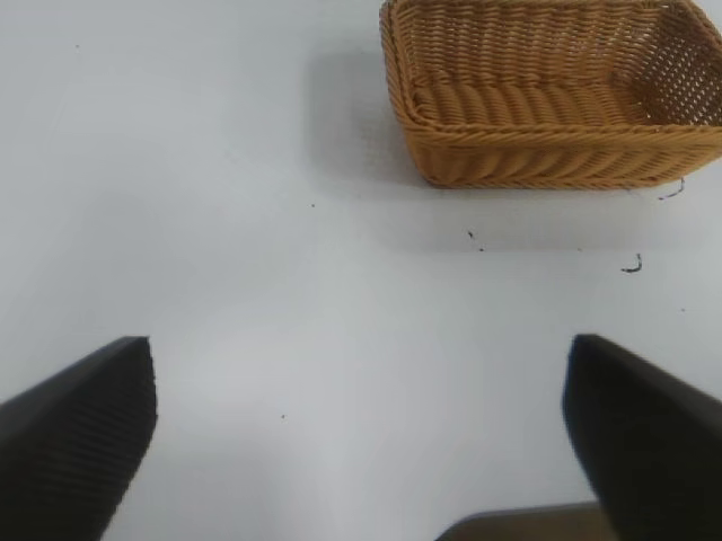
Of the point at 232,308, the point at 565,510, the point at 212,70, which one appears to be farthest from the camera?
the point at 212,70

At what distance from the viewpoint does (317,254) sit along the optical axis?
39.2 cm

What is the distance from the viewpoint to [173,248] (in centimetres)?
38.8

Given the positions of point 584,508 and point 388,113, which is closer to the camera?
point 584,508

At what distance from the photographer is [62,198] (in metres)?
0.408

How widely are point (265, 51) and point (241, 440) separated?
348 mm

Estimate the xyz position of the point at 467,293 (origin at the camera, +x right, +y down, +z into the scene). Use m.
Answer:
(0.065, 0.025, 0.380)

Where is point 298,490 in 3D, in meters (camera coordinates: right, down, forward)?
(-0.036, 0.122, 0.302)

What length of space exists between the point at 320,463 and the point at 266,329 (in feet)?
0.288

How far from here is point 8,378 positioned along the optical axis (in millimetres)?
328

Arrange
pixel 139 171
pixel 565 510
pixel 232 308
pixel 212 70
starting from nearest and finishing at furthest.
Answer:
pixel 565 510, pixel 232 308, pixel 139 171, pixel 212 70

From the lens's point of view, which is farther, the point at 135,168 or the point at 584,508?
the point at 135,168

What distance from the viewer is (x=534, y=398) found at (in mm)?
340

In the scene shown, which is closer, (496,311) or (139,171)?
(496,311)

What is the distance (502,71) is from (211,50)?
253 mm

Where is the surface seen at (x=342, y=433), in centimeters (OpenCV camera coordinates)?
(-1.4, 9.8, 32.1)

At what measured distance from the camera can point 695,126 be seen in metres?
0.373

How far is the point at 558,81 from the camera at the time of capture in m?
0.501

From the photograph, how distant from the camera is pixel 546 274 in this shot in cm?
39.3

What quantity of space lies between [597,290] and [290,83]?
0.296 meters

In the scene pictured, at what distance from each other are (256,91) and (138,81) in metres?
0.097

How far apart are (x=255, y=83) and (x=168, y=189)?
13.2 cm

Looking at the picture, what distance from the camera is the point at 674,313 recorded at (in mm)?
380
